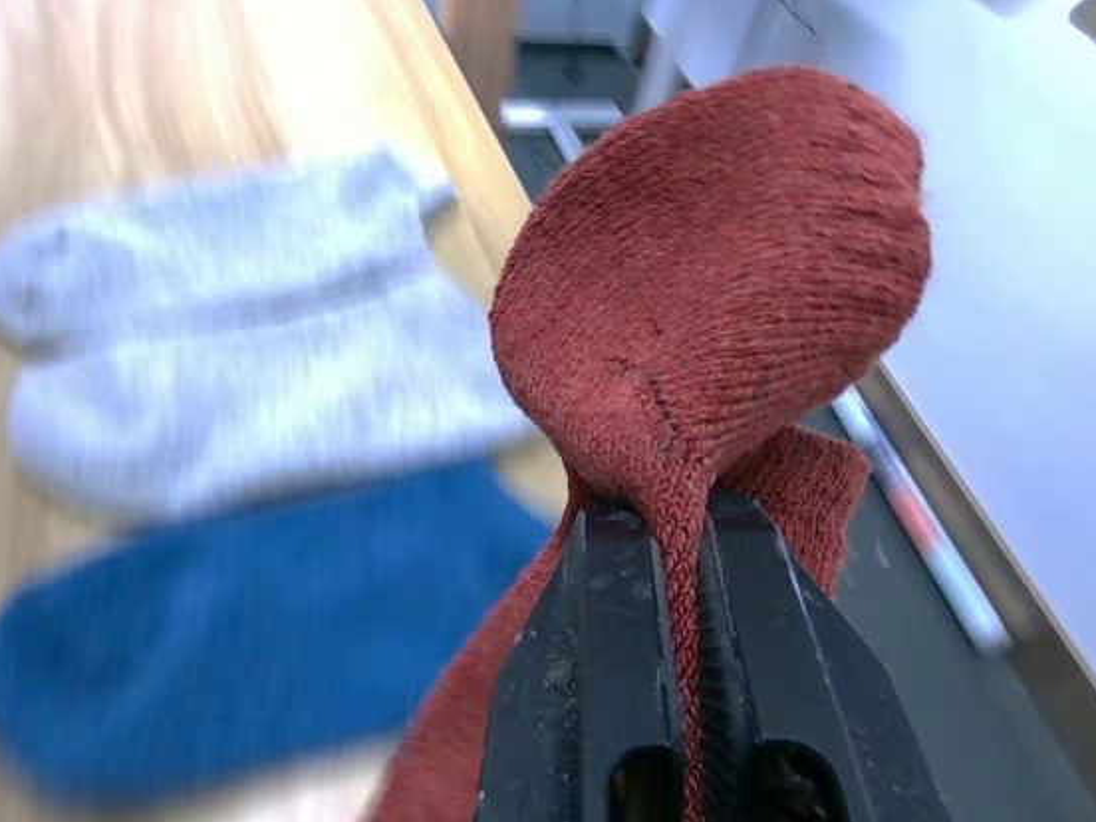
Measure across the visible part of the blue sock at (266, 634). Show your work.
Physical size: about 7.3 cm
Endpoints: (231, 515), (302, 752)
Size in the image = sqrt((302 - 231)^2 + (752 - 515)^2) = 247 px
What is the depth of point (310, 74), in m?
0.420
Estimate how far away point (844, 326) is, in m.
0.093
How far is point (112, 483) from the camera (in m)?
0.236
